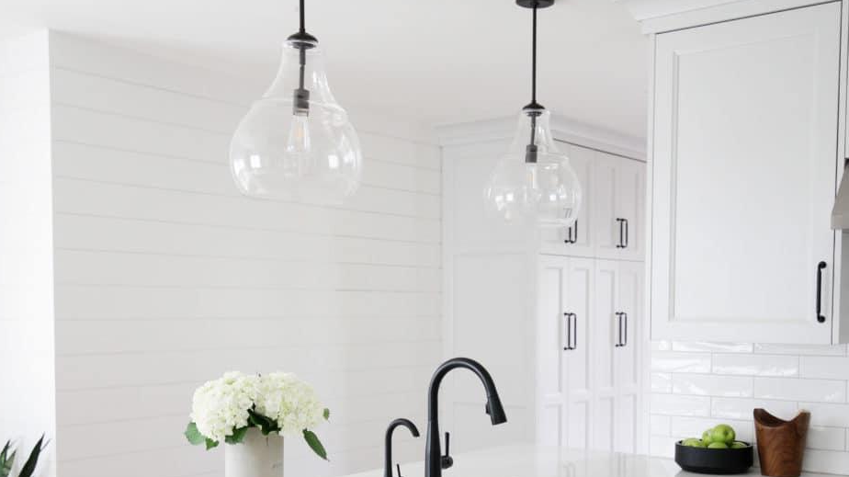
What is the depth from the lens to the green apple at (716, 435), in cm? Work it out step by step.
Opposite edges: (702, 436), (735, 436)
True size across the view ≈ 11.2 cm
Size in the image = 735 - 702 = 33 px
Focal length ≈ 940 px
Distance from the camera = focal length × true size / size in the image = 940 × 11.2 / 33 = 319.0 cm
